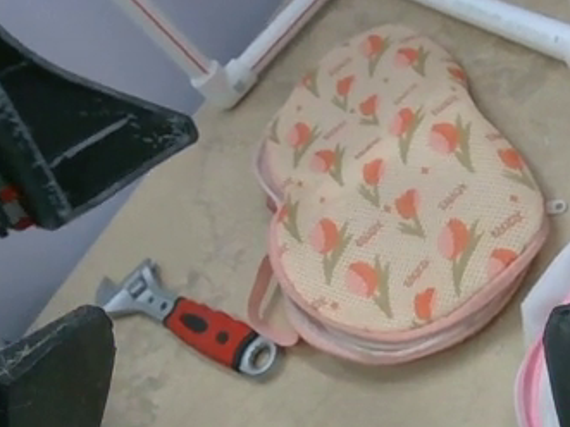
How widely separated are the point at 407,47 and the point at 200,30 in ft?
1.043

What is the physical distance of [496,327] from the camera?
1.452 ft

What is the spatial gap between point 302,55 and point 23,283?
0.379 m

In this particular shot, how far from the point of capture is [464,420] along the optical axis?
16.58 inches

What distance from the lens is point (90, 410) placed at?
0.137m

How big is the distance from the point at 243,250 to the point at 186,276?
0.205ft

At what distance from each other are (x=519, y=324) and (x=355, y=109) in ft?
0.767

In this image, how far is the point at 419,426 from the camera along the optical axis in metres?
0.437

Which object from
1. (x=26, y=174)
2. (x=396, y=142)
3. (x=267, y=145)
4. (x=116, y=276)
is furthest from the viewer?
(x=116, y=276)

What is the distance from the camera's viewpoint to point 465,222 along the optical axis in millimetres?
460

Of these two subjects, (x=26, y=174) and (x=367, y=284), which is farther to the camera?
(x=367, y=284)

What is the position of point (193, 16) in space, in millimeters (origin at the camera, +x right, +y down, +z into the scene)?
(-99, -217, 842)

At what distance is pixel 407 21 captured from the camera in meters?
0.675

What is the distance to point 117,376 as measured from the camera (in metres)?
0.640

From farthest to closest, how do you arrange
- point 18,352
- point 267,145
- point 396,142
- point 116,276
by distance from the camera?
1. point 116,276
2. point 267,145
3. point 396,142
4. point 18,352

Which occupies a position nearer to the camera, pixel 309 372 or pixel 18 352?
pixel 18 352

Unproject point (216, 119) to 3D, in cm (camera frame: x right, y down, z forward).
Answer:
(-6.9, -9.6, 78.3)

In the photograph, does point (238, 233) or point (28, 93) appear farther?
point (238, 233)

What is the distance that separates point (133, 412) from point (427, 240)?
28.4 cm

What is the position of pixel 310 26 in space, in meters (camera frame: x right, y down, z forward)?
(0.028, -0.189, 0.769)

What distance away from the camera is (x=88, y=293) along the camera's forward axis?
745 mm

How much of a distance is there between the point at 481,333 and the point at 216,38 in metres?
0.535

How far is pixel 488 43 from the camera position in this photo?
0.593 metres
